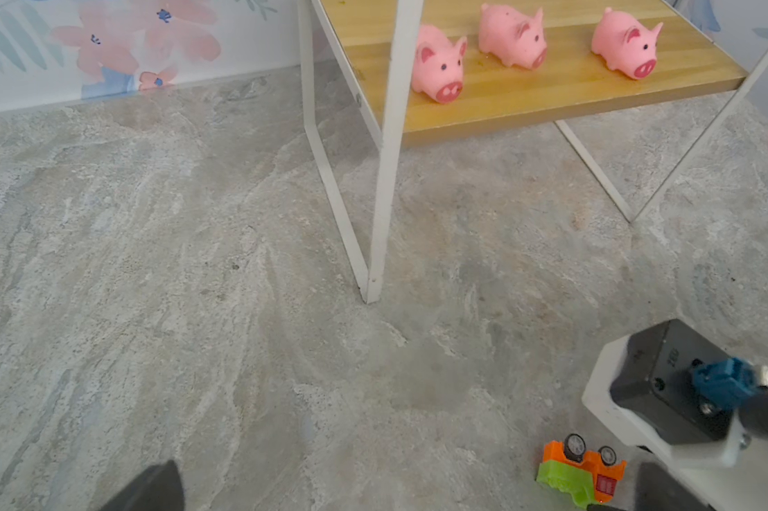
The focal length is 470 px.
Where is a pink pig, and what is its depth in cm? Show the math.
Location: (624, 42)
Endpoints: (593, 35), (655, 52)
Size in pixels = sqrt((655 - 593)^2 + (52 - 35)^2) = 64 px
Real size: about 4.1 cm
Distance from the camera = focal length * real size / size in pixels = 470 * 4.1 / 64 = 30.1 cm
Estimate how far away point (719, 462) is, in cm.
15.8
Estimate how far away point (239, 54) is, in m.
0.527
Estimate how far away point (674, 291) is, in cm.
42.4
